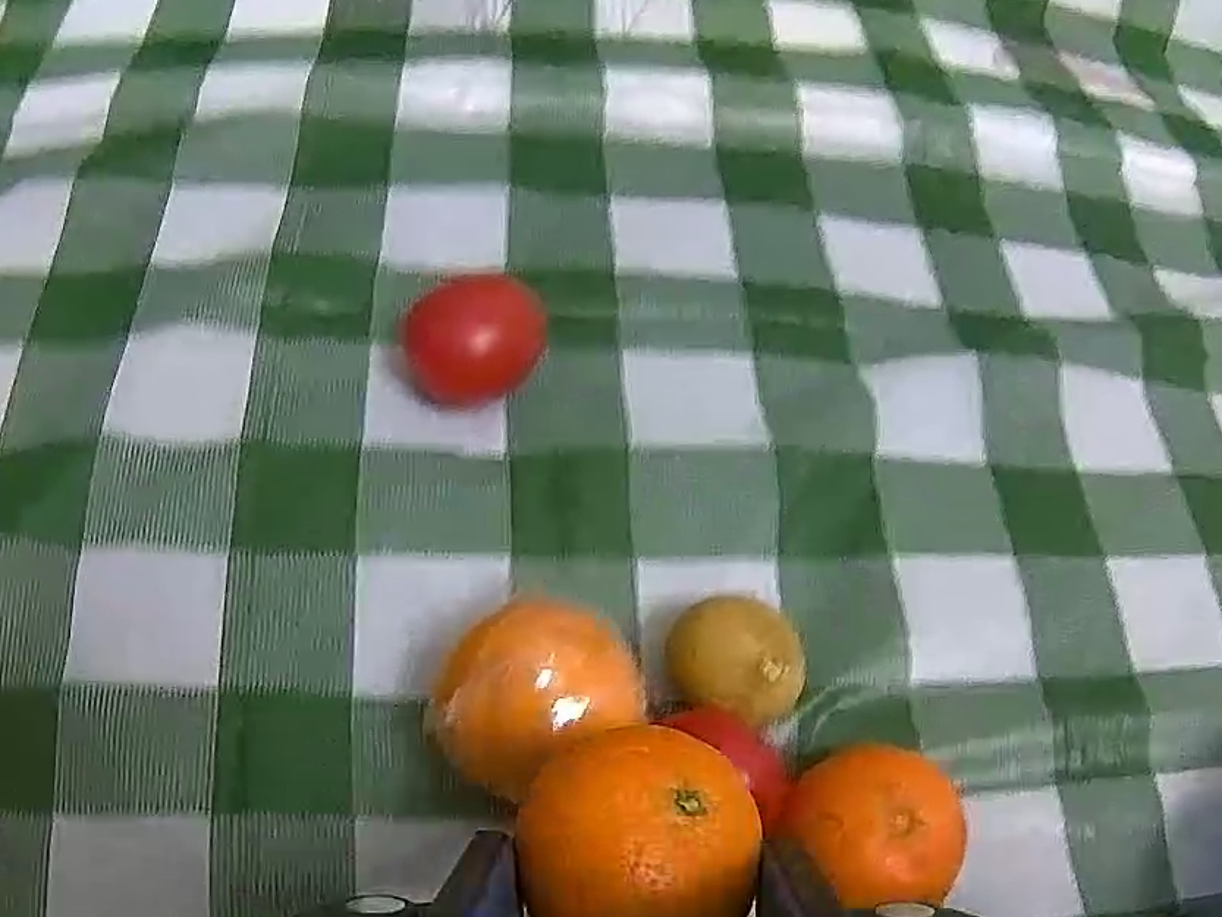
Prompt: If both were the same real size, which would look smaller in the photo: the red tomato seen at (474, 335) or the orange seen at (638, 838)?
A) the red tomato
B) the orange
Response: A) the red tomato

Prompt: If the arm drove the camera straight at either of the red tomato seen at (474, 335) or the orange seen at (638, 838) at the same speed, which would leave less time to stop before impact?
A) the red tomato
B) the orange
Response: B) the orange

